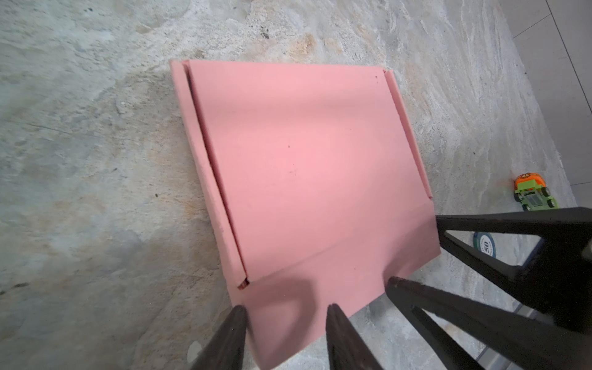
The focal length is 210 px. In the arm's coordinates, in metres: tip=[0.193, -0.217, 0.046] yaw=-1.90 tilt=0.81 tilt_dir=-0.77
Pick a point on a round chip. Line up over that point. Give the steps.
Round chip: at (486, 244)
Going straight down, the gripper lands at: (281, 315)
Offset right in the picture ≈ 0.283 m
Offset up in the picture ≈ 0.034 m
Picture right, in the arm's axes = (cos(yaw), sin(yaw)) = (cos(-1.90), sin(-1.90)) = (-0.323, -0.946)
Picture up, in the arm's axes = (-sin(yaw), cos(yaw)) = (0.946, -0.323)
Move = offset right * picture right + offset up * picture up = 0.283 * (-0.323, -0.946) + 0.034 * (0.946, -0.323) = (-0.059, -0.279) m
Goal = tip + move = (0.193, -0.217) + (-0.059, -0.279) = (0.134, -0.496) m
Distance to move = sqrt((-0.059)^2 + (-0.279)^2) = 0.285 m
Lined up before the move (within 0.02 m)? 0.285 >= 0.02, so no
